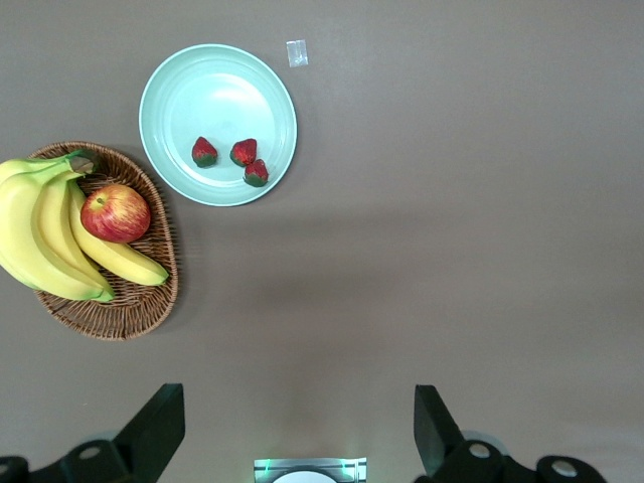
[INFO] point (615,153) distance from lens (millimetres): 530
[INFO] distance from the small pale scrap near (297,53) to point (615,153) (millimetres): 451
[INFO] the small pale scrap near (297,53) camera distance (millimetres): 490
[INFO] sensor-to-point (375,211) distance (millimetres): 548
